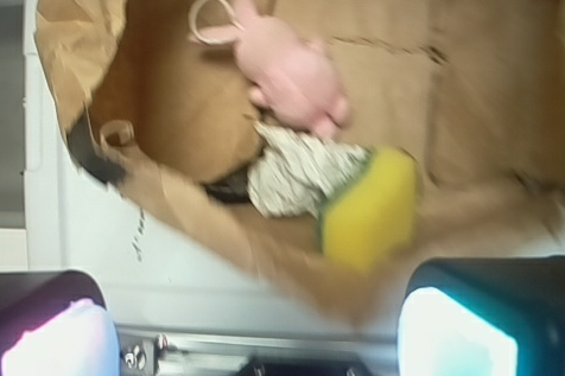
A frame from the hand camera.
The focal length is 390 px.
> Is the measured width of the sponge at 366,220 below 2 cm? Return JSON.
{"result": false}
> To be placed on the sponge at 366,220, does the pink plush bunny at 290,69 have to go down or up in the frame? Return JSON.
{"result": "down"}
